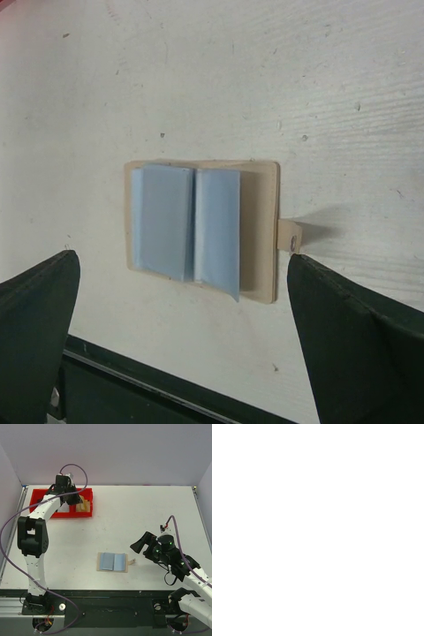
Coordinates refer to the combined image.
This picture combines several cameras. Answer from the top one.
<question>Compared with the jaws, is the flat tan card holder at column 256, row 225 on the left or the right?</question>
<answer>Right.</answer>
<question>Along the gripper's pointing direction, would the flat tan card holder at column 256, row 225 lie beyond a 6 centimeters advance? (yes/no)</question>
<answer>Yes.</answer>
